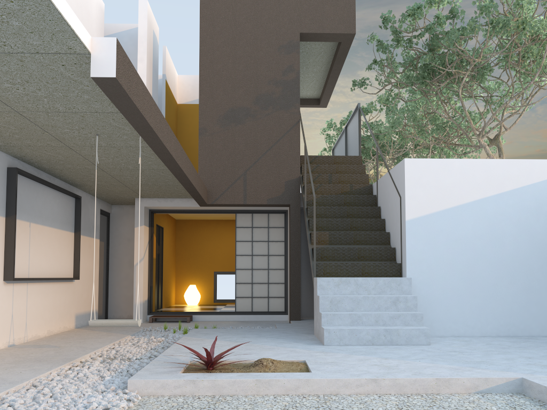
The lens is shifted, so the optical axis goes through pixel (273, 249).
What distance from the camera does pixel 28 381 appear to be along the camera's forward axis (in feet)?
11.9

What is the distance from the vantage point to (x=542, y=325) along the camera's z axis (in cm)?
592

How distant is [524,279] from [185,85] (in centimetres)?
901

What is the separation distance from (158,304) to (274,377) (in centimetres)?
650

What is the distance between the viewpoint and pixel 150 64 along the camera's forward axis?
879 centimetres

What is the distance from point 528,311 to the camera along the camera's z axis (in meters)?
5.93

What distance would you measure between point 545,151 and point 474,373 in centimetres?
1731

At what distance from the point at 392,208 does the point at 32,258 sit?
4756 mm

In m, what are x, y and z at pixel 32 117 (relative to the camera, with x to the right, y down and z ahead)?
(-2.09, -1.15, 4.10)

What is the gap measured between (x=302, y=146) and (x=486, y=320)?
15728 millimetres

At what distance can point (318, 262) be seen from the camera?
6.30 metres

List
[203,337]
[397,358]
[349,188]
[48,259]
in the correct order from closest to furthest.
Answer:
[397,358] < [203,337] < [48,259] < [349,188]

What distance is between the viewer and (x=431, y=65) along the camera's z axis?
317 inches

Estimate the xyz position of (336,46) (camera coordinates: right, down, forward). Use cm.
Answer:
(121, -392, 909)

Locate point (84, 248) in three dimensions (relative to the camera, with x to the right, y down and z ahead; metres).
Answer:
(-3.08, -0.02, 7.70)

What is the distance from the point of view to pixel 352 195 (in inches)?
291

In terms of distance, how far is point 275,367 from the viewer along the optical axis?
3809mm

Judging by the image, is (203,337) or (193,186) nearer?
(203,337)

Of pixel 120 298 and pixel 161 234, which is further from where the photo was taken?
pixel 161 234

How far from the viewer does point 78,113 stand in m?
4.02

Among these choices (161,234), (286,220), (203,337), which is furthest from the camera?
(161,234)

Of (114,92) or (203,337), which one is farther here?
(203,337)

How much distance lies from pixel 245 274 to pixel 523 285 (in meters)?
4.62
